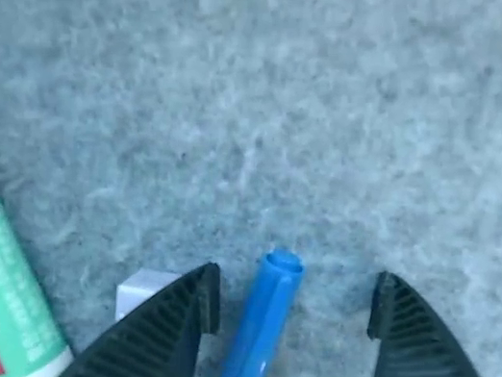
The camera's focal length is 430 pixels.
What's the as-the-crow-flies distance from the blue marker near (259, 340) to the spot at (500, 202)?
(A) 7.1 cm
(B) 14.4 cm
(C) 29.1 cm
A
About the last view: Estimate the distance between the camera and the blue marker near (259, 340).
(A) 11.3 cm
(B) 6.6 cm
A
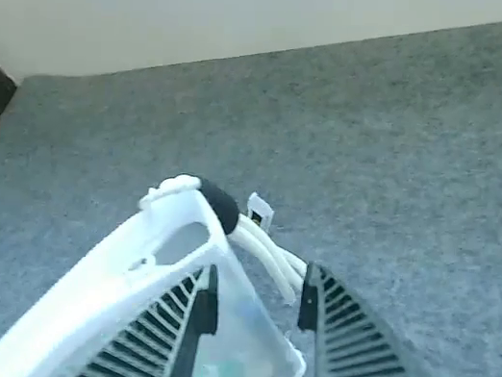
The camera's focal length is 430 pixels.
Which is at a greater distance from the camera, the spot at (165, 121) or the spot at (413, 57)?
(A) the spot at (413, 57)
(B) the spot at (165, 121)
B
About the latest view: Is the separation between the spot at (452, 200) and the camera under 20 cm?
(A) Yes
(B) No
B
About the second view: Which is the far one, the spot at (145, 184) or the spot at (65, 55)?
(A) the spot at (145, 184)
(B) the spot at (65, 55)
B
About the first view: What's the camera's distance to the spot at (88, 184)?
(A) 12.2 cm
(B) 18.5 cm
A
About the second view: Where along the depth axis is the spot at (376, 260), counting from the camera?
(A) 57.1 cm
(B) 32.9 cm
B
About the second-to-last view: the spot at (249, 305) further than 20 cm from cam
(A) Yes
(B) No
B
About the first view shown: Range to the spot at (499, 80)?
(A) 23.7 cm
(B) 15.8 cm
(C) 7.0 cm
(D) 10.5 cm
D
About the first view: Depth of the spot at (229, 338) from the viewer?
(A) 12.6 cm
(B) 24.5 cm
A
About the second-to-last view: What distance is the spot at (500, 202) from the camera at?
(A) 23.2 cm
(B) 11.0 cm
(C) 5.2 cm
B
